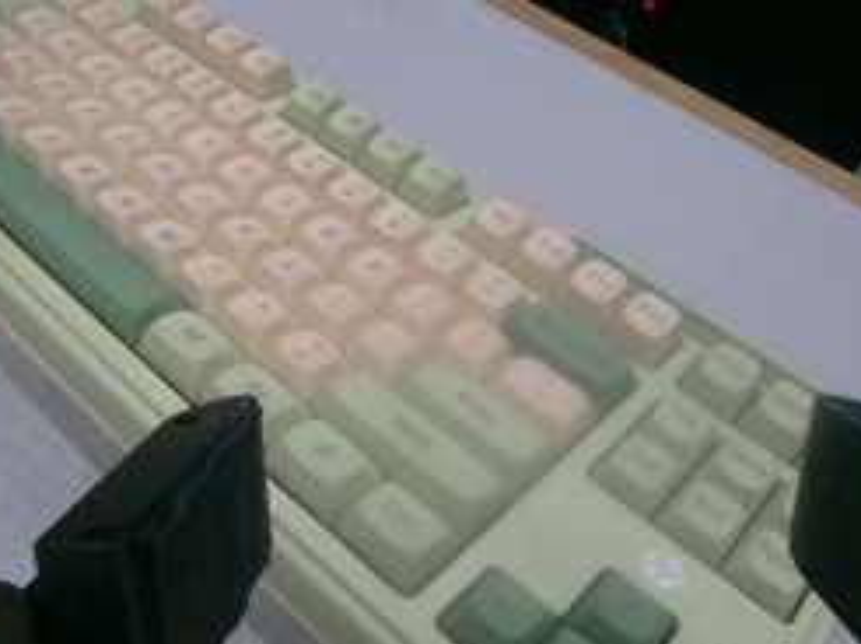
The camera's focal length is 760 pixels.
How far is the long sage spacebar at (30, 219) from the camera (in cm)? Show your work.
Actual span ~ 1.7 cm
Opposite edges: (12, 239), (55, 193)
Apparent span = sqrt((55 - 12)**2 + (239 - 193)**2) = 63 px
Distance = focal length * actual span / apparent span = 760 * 1.7 / 63 = 20.5 cm
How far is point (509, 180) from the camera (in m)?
0.335
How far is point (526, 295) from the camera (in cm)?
22.1
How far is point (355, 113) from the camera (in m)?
0.261
